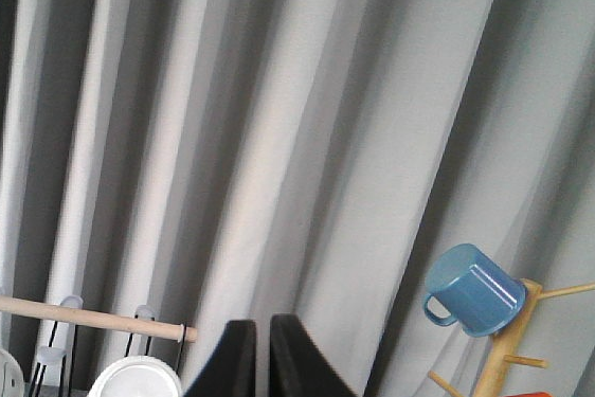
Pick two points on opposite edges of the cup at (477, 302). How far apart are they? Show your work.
Physical size ≈ 10.0 cm
Endpoints: (432, 267), (505, 324)
Size in pixels = sqrt((505 - 432)^2 + (324 - 267)^2) = 93 px
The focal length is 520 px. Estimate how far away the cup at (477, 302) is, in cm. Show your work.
Distance from the camera = focal length * physical size / size in pixels = 520 * 10.0 / 93 = 55.9 cm
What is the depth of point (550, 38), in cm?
57.9
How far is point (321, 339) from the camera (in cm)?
66.9
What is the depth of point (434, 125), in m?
0.588
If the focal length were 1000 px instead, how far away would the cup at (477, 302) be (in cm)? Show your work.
Distance from the camera = focal length * physical size / size in pixels = 1000 * 10.0 / 93 = 107.5 cm
